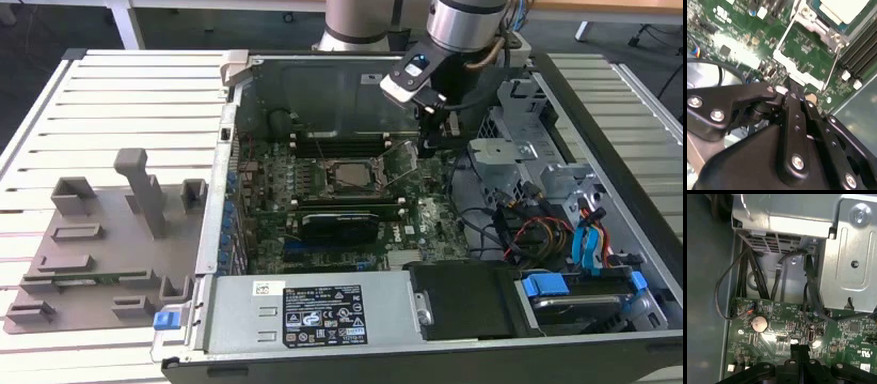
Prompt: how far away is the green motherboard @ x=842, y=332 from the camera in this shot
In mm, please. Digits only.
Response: 202

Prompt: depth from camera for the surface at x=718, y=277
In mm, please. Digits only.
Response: 167

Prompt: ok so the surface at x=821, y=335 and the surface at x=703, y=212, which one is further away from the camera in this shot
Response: surface at x=821, y=335

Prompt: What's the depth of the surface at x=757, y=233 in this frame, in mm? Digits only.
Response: 128

